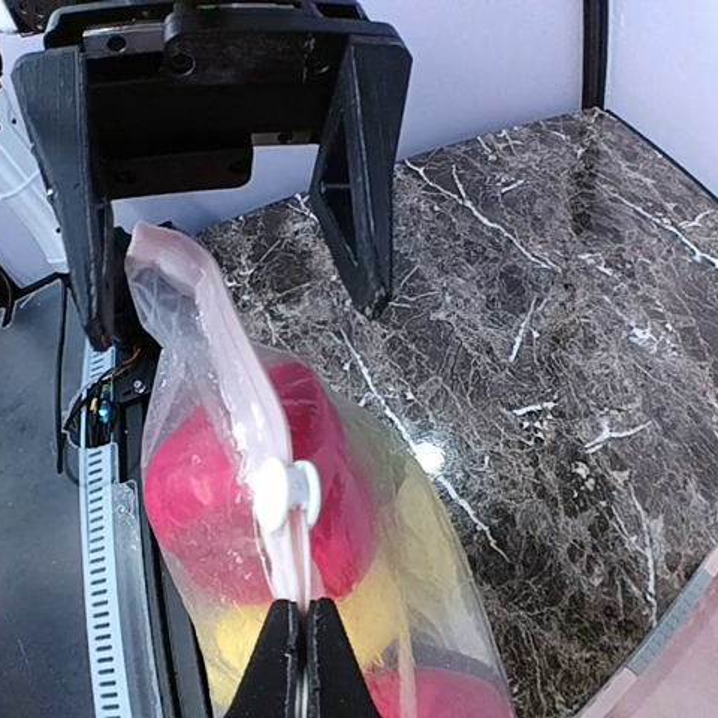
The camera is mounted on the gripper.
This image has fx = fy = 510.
If the hand keeps moving straight where it points, how far until the fingertips are level with the white slider at (286, 494)? No need to be exact. Tell me briefly.
=> Approximately 18 mm.
How far sideways must you move the gripper to be aligned with the pink zipper at (232, 389)? No need to be exact. Tell me briefly.
=> Just about 17 mm left.
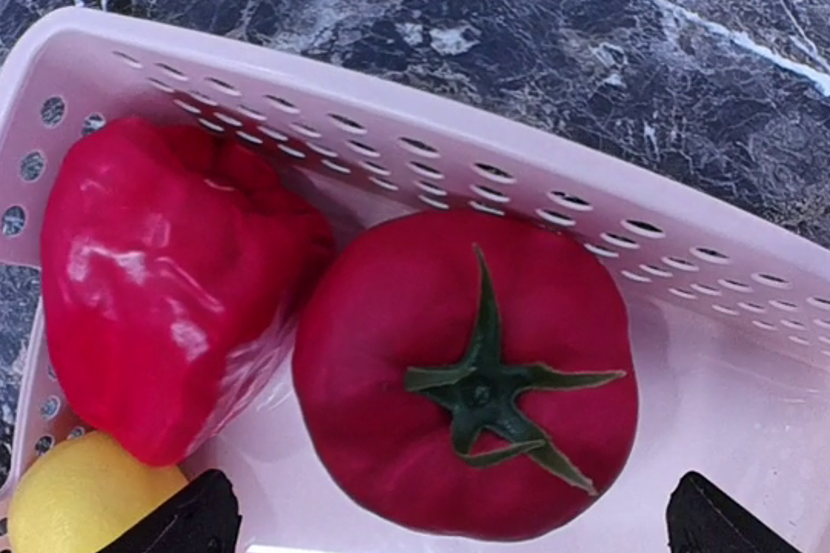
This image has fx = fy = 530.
If the hand keeps moving straight where it points, how far until the fingertips are level with the tomato? No need to be exact. Tell me briefly.
=> Approximately 14 mm.
How far sideways must you move the gripper to be aligned with the red bell pepper? No need to be exact. Tell me briefly.
=> Just about 62 mm left.
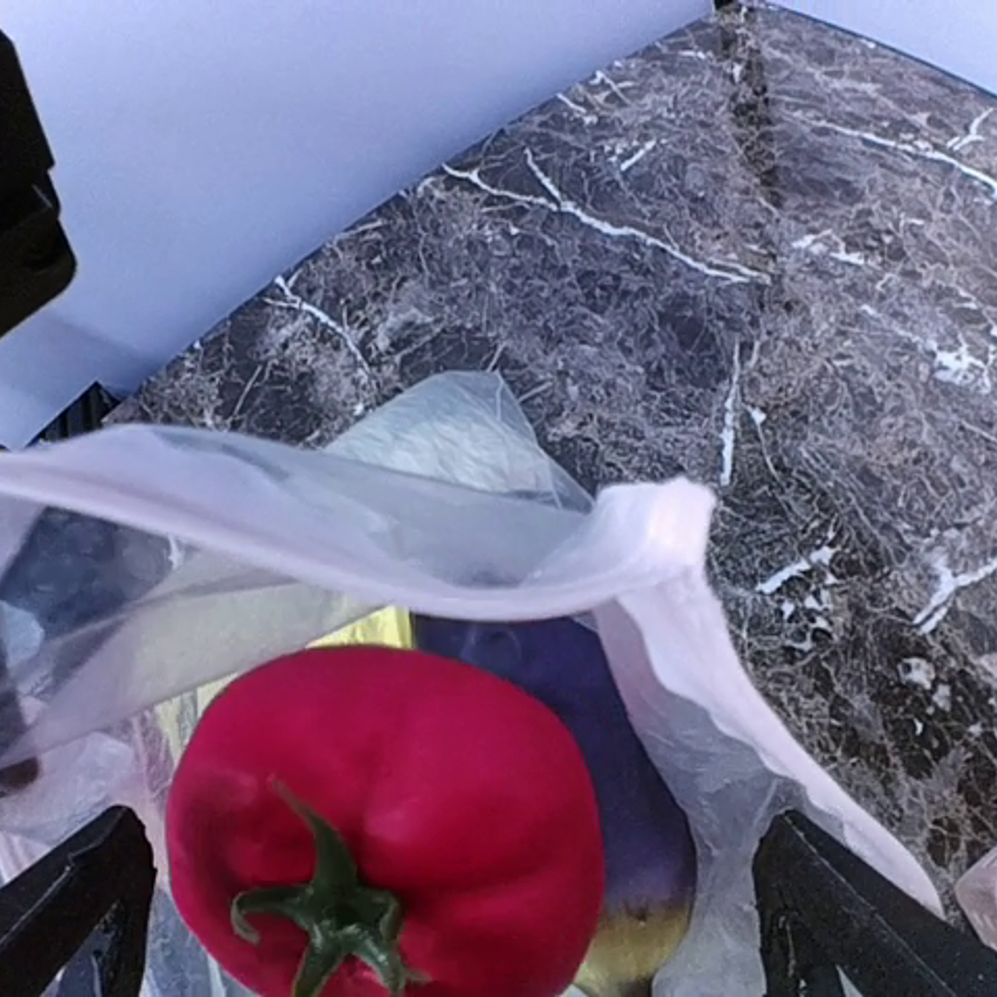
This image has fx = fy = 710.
If the hand keeps moving straight where it points, how far until the fingertips are level with the red bell pepper at (389, 811)? No need to be exact. Tell me briefly.
=> Approximately 7 mm.
How far sideways must you move the gripper to be aligned with the red bell pepper at (389, 811)? No need to be exact. Tell me briefly.
=> Just about 10 mm left.
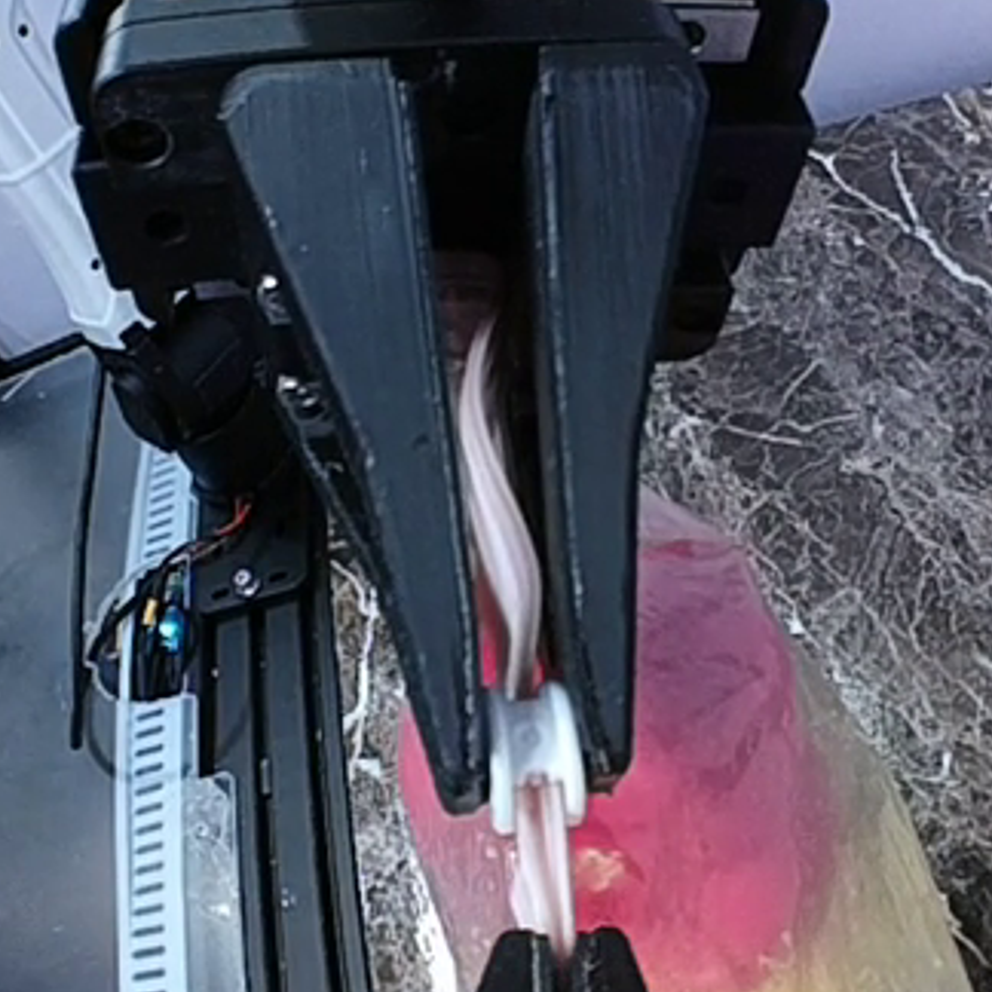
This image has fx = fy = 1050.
How far sideways must you move the gripper to be aligned with the zipper at (543, 883)? No need to be exact. Tell me briefly.
=> Just about 2 mm left.
